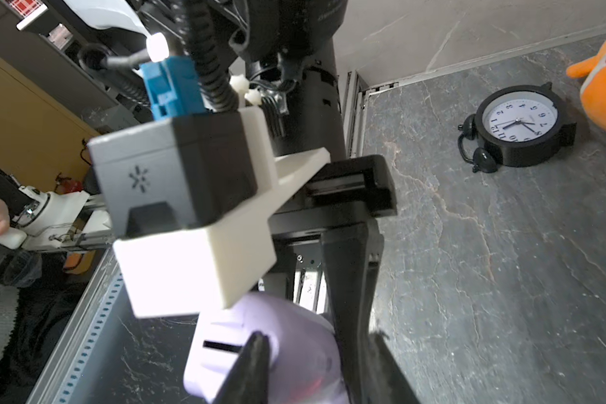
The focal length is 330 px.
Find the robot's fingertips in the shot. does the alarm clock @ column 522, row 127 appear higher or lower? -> higher
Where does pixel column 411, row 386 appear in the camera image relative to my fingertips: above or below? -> below
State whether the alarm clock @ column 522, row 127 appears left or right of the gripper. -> right
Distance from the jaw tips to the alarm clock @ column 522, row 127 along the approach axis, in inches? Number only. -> 13.5
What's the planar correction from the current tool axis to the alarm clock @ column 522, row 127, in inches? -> right by 10.4, down by 2.6
